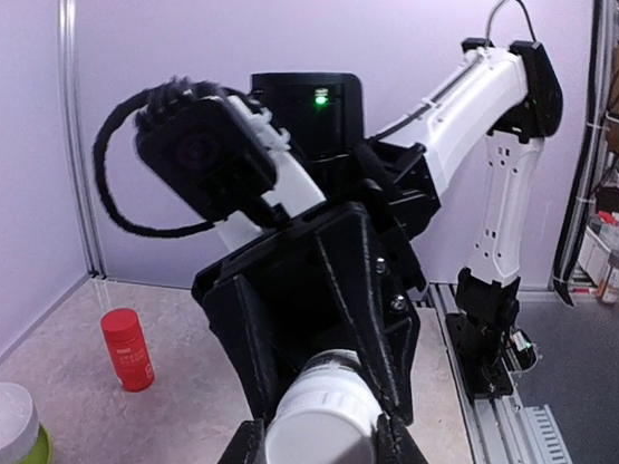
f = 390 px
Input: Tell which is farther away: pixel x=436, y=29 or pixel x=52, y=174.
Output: pixel x=52, y=174
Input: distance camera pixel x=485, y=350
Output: about 51.8 cm
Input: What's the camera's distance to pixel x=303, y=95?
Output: about 22.2 cm
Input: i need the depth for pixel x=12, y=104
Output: about 52.8 cm
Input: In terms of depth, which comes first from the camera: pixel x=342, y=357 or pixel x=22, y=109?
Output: pixel x=342, y=357
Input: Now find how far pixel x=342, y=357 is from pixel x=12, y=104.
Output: about 71.8 cm
